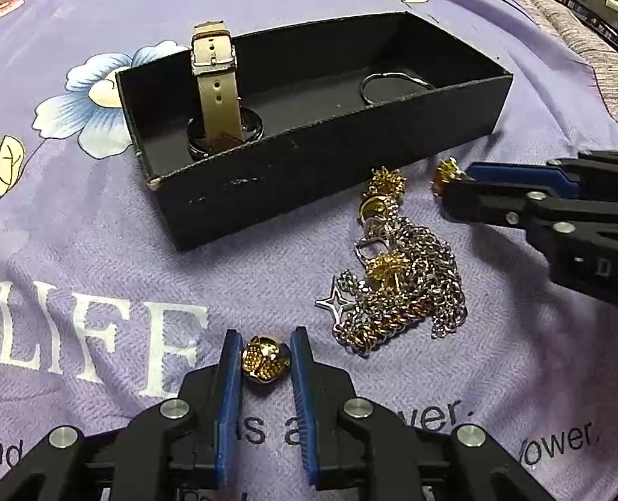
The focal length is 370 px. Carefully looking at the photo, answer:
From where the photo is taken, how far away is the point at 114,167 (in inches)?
6.54

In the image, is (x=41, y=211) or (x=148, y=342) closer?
(x=148, y=342)

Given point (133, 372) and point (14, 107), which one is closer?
point (133, 372)

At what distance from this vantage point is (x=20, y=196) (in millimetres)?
150

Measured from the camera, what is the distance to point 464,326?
0.135 metres

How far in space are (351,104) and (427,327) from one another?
0.445 ft

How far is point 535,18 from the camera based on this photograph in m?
0.368

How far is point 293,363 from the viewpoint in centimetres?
10.7

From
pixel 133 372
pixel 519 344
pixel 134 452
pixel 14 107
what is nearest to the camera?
pixel 134 452

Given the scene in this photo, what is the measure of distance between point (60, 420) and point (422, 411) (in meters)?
0.131

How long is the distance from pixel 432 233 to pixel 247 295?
8.5cm

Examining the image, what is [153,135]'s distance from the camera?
0.181 meters

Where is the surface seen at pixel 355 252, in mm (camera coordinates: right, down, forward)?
(19, 1, 152)

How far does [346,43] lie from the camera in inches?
8.17

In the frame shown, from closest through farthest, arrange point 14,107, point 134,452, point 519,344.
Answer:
point 134,452 < point 519,344 < point 14,107

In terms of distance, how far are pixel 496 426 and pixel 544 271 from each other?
0.245 feet

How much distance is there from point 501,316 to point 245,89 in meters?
0.179

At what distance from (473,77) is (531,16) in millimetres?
349

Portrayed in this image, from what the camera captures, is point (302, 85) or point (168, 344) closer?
point (168, 344)

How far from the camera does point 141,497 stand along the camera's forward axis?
0.163ft

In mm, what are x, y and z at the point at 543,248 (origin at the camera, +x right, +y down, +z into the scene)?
(79, 0, 106)

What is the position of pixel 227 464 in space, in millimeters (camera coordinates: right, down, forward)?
(-16, 47, 69)

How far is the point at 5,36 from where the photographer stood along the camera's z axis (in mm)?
256
